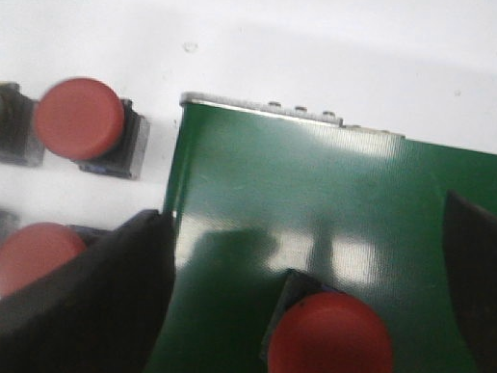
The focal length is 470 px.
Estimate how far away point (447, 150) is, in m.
0.24
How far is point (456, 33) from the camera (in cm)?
33.3
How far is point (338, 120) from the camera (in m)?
0.23
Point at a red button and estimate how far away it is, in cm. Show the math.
Location: (79, 114)
Edge pixels: (35, 119), (123, 119)
Span in pixels = 123 - 35 = 88 px
Physical span ≈ 3.9 cm
Distance = focal length · physical span / span in pixels = 470 · 3.9 / 88 = 20.8 cm
